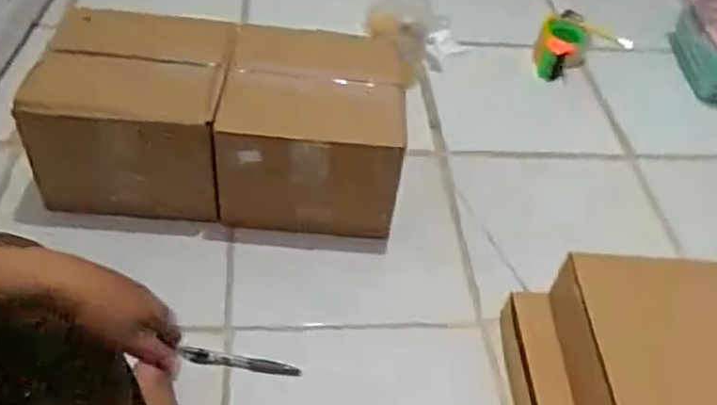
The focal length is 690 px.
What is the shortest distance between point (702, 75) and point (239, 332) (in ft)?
3.179

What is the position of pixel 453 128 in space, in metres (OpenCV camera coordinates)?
(0.180, -0.140, 1.305)

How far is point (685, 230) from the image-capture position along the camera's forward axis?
1197mm

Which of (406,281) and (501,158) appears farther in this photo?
(501,158)

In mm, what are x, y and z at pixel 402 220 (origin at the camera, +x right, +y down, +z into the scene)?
(59, 25, 933)

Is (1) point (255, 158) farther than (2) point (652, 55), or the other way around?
(2) point (652, 55)

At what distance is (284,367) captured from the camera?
780mm

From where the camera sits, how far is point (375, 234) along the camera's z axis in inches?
36.22

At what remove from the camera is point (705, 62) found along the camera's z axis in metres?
1.245

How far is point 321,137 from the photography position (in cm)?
82.1

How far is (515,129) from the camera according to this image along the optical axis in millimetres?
1279

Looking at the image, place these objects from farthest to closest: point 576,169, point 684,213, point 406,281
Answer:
1. point 684,213
2. point 576,169
3. point 406,281

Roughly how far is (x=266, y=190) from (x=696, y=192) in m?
0.743

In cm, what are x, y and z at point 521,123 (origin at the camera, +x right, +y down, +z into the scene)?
(30.2, -14.5, 127.2)

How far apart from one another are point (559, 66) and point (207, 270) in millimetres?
728

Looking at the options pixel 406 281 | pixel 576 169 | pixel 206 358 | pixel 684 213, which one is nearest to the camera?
pixel 206 358

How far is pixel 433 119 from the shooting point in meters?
1.081

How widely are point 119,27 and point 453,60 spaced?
62.7 cm

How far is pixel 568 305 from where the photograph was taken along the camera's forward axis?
2.548ft

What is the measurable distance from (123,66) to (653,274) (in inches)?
26.73

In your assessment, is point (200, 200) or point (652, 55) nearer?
point (200, 200)

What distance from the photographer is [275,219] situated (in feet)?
2.980

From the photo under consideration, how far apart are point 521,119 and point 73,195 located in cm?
78.6
